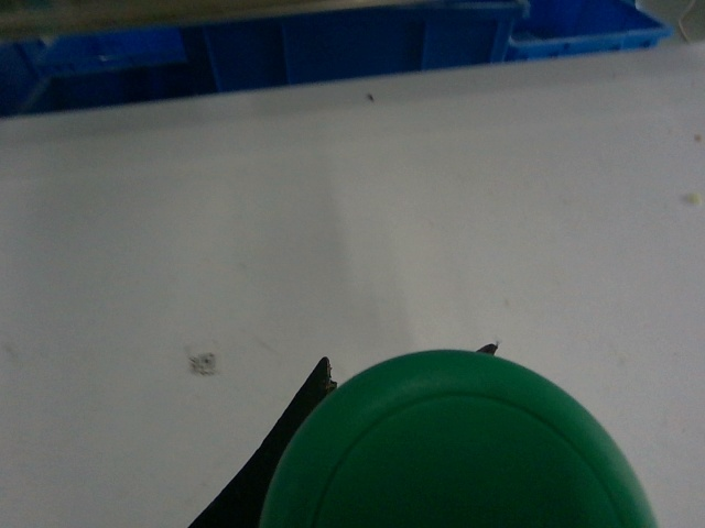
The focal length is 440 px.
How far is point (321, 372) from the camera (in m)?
0.098
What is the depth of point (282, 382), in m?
0.234
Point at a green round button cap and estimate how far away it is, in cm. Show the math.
Pixel: (444, 439)
Endpoints: (292, 439), (610, 439)
Size in the image = 610 − 292 = 318 px
Physical size ≈ 5.0 cm
Distance = focal length × physical size / size in the image = 440 × 5.0 / 318 = 6.9 cm
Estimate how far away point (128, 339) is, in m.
0.250
